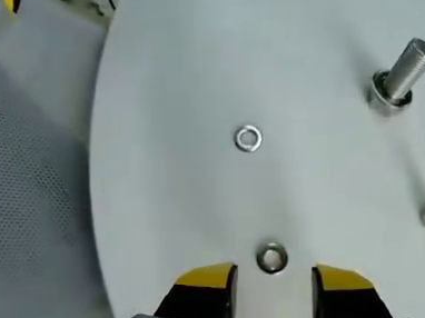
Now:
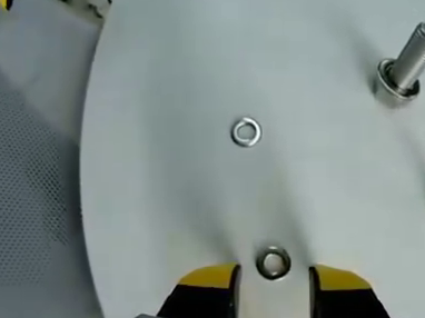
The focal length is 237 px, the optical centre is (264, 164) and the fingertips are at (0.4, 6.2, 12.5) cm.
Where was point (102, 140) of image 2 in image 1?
[110, 143]
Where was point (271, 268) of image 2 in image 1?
[270, 263]
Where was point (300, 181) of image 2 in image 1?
[297, 185]
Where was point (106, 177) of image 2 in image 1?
[114, 178]
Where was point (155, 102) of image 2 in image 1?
[161, 108]
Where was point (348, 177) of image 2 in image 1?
[342, 181]
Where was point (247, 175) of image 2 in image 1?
[248, 178]
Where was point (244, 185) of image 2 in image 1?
[245, 187]
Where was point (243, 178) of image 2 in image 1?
[244, 181]
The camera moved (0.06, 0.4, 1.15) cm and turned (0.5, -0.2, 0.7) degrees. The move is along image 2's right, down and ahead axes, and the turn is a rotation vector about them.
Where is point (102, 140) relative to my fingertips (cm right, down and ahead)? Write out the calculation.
In image 1: (110, 143)
Lens distortion: too large to triangulate
Depth ≈ 14.5 cm
Right of the camera ≈ -11.9 cm
Down from the camera ≈ -1.8 cm
Offset = (right, down, depth) - fingertips = (-11.9, -1.8, 14.5) - (0.4, 6.2, 12.5) = (-12.3, -8.0, 2.0) cm
If I closed now, would that point be between the fingertips? no
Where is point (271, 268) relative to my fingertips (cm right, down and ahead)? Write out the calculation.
In image 1: (270, 263)
Lens distortion: small
With the camera's turn undone = (270, 263) rotated by (-0.5, 0.2, -0.7) degrees = (272, 265)
Shift in y = 265 - 268 = -3 px, too small to triangulate
Depth ≈ 11.8 cm
Right of the camera ≈ 0.4 cm
Down from the camera ≈ 5.6 cm
Offset = (right, down, depth) - fingertips = (0.4, 5.6, 11.8) - (0.4, 6.2, 12.5) = (0.0, -0.6, -0.7) cm
If I closed now, would that point be between the fingertips? yes
